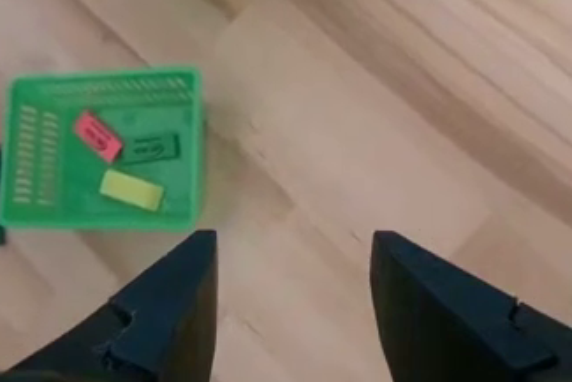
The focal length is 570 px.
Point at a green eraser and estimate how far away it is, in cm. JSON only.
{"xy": [155, 148], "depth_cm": 45.3}
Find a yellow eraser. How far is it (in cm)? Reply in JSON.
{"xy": [120, 187], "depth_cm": 45.1}
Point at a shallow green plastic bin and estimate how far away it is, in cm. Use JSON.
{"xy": [143, 101], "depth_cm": 45.5}
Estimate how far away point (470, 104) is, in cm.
41.0
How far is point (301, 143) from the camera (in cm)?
43.3
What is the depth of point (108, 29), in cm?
48.6
